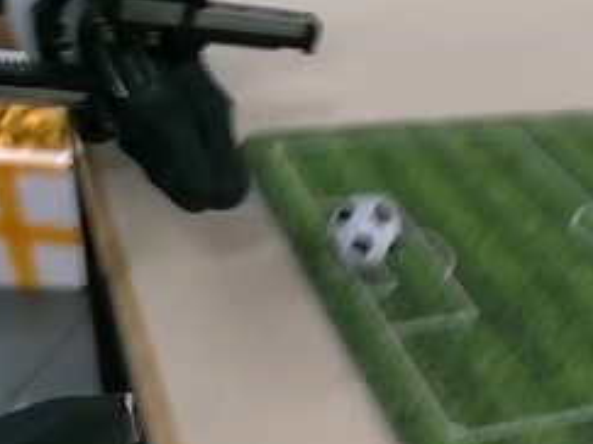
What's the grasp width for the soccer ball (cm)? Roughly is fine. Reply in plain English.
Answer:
Edge to edge, the soccer ball spans 2 centimeters.
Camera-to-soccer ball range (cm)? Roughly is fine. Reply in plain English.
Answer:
The z-distance from the camera to the soccer ball is 31 centimeters.
